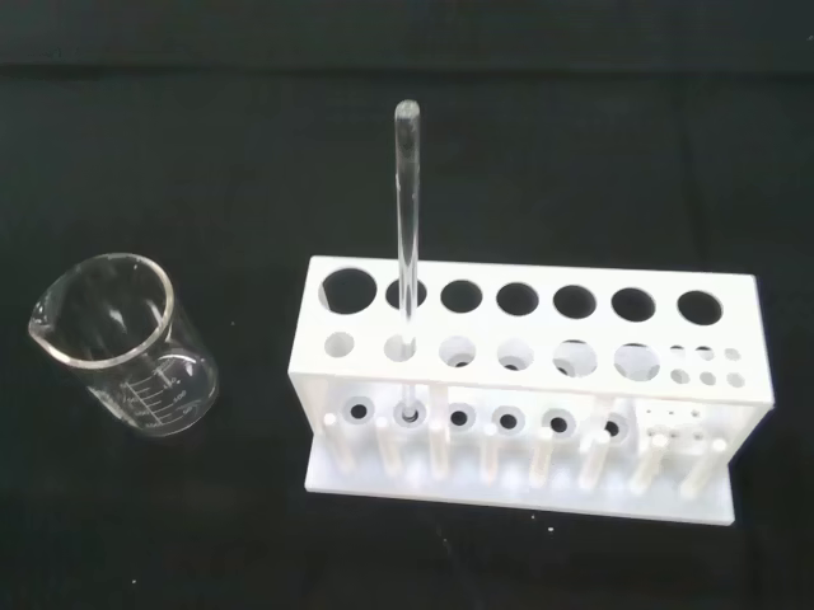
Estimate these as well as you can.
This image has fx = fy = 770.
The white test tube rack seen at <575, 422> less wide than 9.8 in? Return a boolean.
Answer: True
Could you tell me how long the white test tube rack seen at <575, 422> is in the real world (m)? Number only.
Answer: 0.224
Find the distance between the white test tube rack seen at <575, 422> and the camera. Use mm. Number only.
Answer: 444
